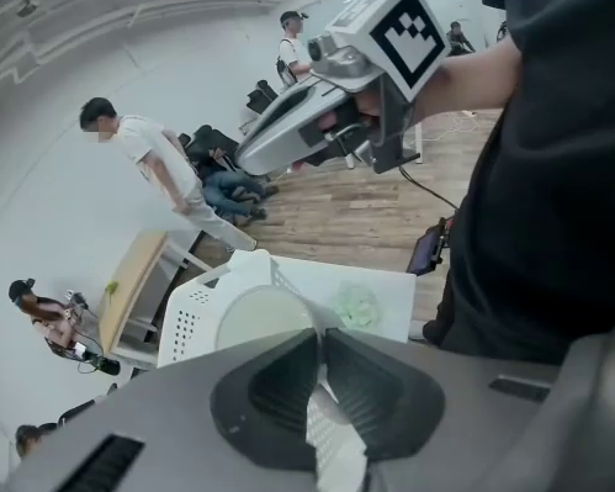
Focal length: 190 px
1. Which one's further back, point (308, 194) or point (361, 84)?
Point (308, 194).
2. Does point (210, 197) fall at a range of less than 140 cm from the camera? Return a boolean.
False
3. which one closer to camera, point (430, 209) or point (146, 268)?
Point (146, 268).
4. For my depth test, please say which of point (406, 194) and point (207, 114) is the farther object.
Point (207, 114).
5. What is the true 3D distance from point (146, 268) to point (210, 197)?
Around 102 cm.
